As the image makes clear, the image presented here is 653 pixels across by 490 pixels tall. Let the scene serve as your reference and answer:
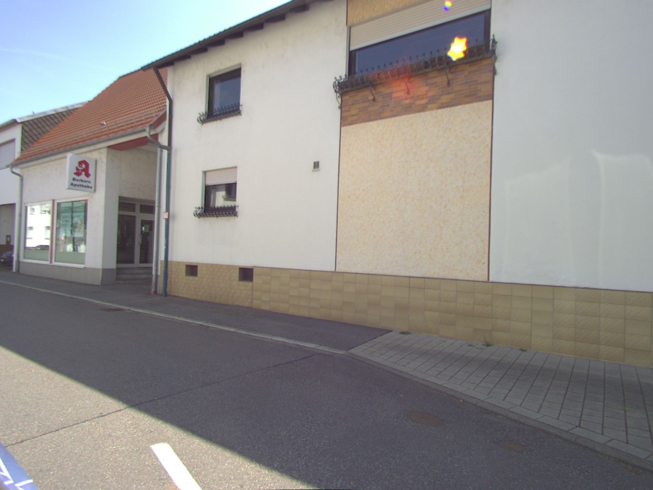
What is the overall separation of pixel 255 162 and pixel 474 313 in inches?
248

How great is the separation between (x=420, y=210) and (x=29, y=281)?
55.0 ft

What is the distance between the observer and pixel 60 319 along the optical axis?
8.45m

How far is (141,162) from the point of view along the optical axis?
1597cm

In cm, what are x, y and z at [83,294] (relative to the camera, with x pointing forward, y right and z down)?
(1291, -782, 155)

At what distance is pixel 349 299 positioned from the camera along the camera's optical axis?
339 inches

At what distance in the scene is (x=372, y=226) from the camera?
27.5 ft

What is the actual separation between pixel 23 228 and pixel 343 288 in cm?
1865

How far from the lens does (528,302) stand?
22.0 feet

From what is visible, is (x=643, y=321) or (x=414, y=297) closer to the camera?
(x=643, y=321)

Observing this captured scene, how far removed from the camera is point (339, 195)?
8.91 metres

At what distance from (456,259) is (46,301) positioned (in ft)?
36.0

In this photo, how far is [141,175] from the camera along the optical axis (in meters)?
16.0

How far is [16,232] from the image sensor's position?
19.9 m

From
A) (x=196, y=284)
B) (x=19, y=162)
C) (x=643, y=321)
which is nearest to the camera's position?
(x=643, y=321)

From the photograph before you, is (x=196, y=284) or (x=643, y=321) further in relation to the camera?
(x=196, y=284)

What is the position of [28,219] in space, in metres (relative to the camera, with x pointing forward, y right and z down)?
(19.66, -14.70, -1.20)

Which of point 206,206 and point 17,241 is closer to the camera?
point 206,206

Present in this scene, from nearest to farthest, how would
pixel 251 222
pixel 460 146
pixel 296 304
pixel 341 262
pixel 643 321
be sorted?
pixel 643 321 < pixel 460 146 < pixel 341 262 < pixel 296 304 < pixel 251 222

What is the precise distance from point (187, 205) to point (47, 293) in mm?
6107

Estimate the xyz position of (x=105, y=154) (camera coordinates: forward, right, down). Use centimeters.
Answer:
(1489, -819, -326)

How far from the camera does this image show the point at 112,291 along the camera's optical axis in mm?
13666

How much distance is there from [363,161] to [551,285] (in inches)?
163
